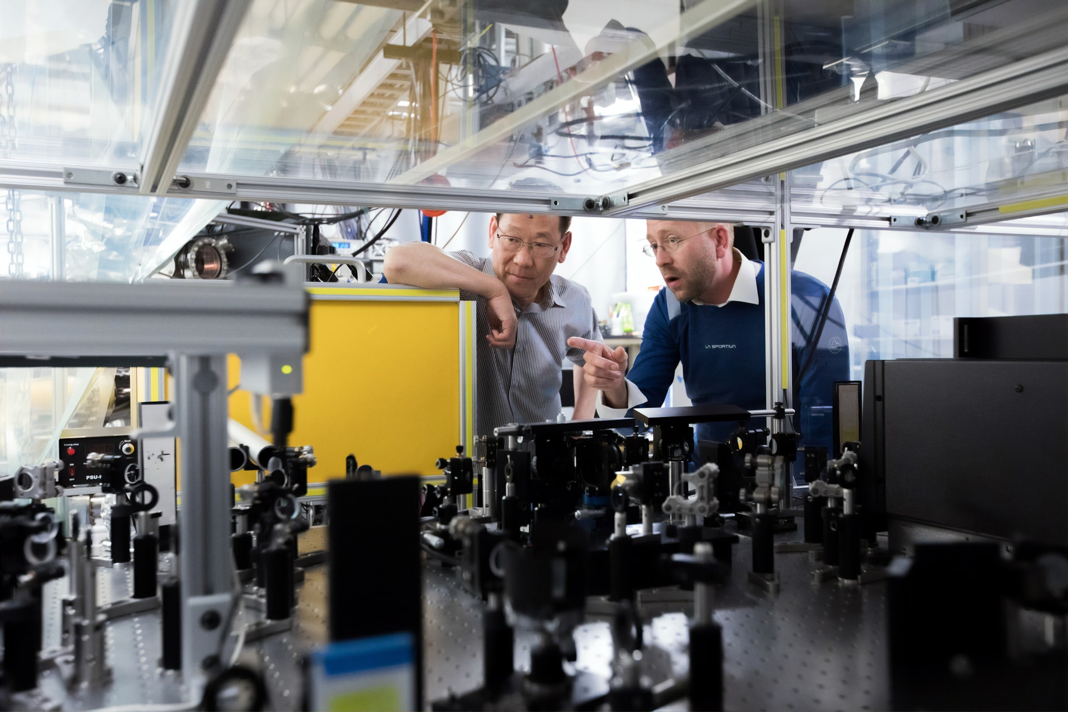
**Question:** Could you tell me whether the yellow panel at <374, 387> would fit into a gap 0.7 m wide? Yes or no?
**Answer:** Yes.

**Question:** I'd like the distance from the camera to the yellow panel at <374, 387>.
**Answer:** 1.7 m.

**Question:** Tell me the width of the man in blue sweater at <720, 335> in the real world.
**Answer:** 0.4 m.

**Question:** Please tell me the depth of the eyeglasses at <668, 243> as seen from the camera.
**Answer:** 2.1 m.

